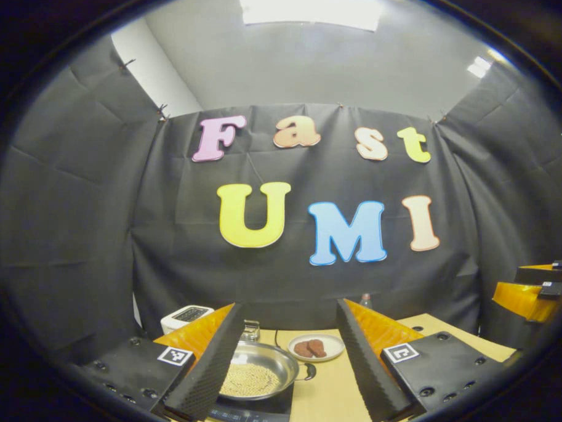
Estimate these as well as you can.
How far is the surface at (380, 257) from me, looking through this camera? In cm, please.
I'd estimate 83.8 centimetres.
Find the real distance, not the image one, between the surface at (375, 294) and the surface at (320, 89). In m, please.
My estimate is 2.768 metres.
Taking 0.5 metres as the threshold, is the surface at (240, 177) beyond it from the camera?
yes
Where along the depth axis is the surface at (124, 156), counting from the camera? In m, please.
0.818 metres or so.
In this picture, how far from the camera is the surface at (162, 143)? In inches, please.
42.8 inches from the camera.
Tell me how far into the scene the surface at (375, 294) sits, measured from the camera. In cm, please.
I'd estimate 77.7 centimetres.
